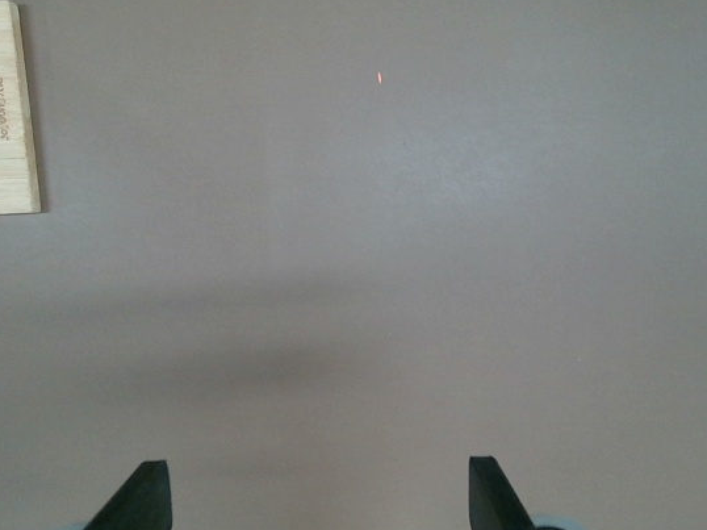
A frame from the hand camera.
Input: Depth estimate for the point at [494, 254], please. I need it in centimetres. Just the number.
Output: 60.2
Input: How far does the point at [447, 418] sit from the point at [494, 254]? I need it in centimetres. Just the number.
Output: 21.0
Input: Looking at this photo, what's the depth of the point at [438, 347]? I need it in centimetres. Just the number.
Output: 61.4
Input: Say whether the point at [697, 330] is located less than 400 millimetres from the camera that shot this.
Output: no
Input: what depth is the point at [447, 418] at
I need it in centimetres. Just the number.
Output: 62.2
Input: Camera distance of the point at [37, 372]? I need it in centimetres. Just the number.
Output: 63.3
